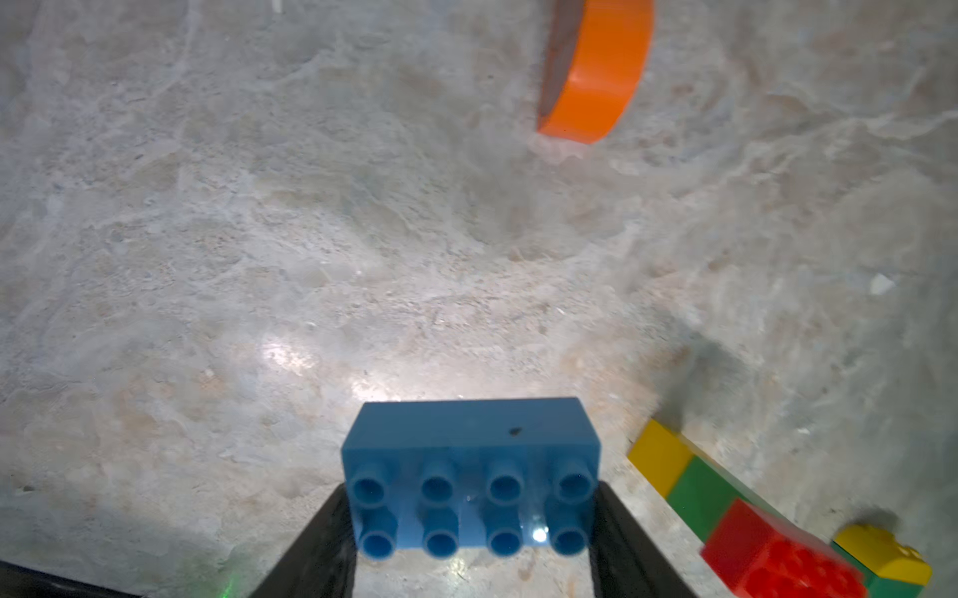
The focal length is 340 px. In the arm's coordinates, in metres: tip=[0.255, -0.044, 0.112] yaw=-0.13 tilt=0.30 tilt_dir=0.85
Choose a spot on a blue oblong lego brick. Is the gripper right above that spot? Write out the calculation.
Blue oblong lego brick: at (470, 482)
Where the gripper would land: (473, 495)
Offset right in the image ≈ -0.003 m
Offset up in the image ≈ 0.013 m
Image right, in the arm's axes = (cos(yaw), sin(yaw)) = (cos(-0.13), sin(-0.13)) = (0.992, -0.130)
Image up, in the arm's axes = (-sin(yaw), cos(yaw)) = (0.130, 0.992)
Move = offset right × image right + offset up × image up = -0.003 × (0.992, -0.130) + 0.013 × (0.130, 0.992) = (-0.001, 0.013) m
Target = tip + move = (0.255, -0.044) + (-0.001, 0.013) = (0.254, -0.031) m
Distance to move = √((-0.001)² + 0.013²) = 0.013 m
Lined up (within 0.02 m)? 0.013 < 0.02, so yes
